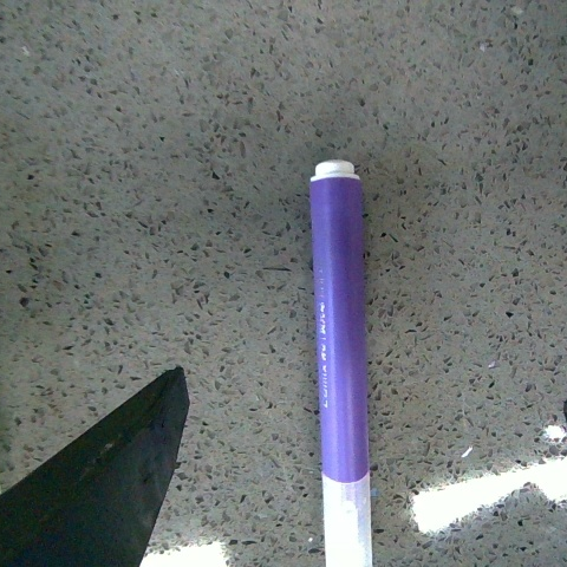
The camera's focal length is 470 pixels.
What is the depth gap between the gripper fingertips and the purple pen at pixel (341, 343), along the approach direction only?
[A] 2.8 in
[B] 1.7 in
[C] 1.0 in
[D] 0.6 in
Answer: [B] 1.7 in
